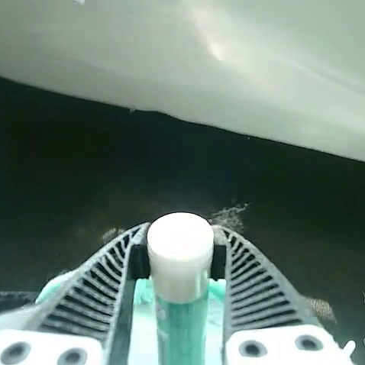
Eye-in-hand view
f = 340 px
**Question:** How far away from the viewer does pixel 334,124 sit?
**Answer:** 398 mm

**Question:** camera distance: pixel 35,276 less than pixel 243,326? Return a boolean.
**Answer:** False

**Question:** I'm wondering how far pixel 165,12 is from pixel 52,270.
**Answer:** 293 mm

**Question:** Estimate the real-world distance between pixel 299,199 and pixel 344,45.
**Answer:** 162 mm

